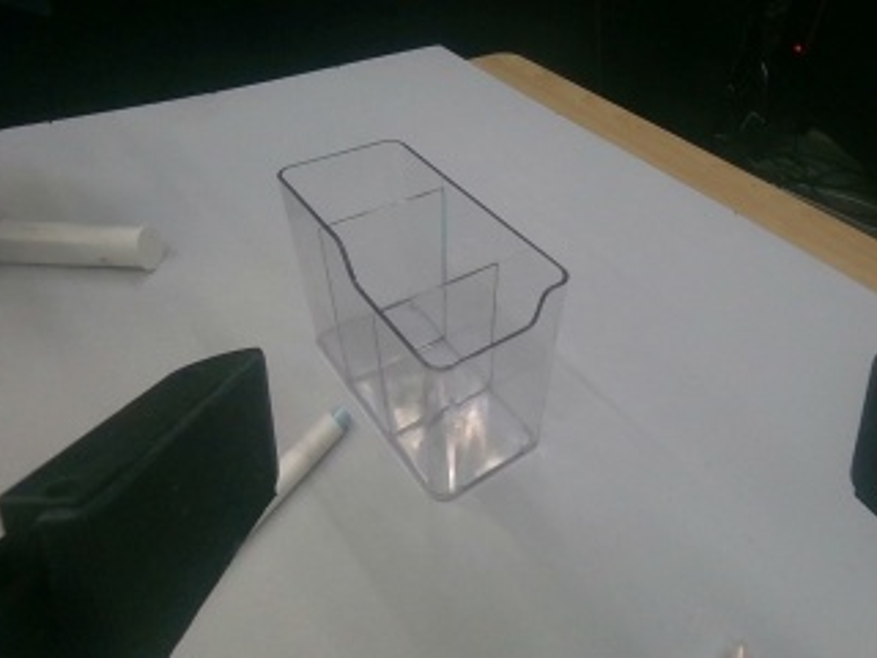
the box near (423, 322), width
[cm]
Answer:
It's about 16.1 cm across.
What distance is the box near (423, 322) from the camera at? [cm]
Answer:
24.7 cm, roughly.
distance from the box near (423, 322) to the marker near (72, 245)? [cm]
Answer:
About 24.4 cm apart.
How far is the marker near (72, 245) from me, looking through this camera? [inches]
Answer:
Estimated at 13.6 in.
